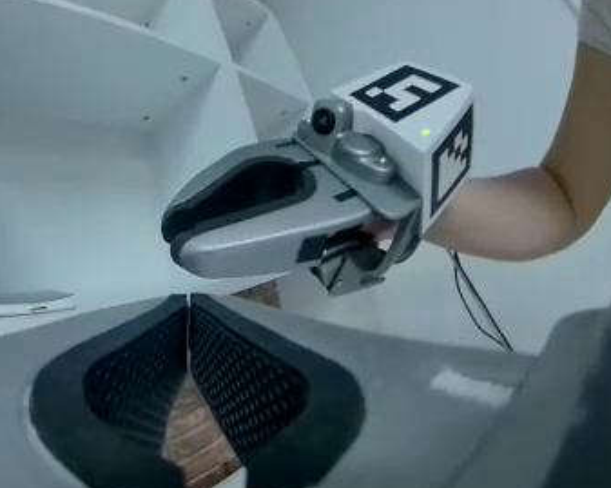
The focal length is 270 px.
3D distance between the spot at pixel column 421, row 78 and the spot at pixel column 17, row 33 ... 39 cm
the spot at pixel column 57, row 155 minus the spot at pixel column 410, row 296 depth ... -40 cm
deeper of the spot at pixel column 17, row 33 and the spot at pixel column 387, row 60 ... The spot at pixel column 387, row 60
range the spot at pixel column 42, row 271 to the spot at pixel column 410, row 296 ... 74 cm
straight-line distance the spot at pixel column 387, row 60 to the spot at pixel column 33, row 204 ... 103 cm
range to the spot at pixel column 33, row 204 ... 27 cm
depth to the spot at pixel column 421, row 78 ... 16 cm
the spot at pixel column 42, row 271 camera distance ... 28 cm
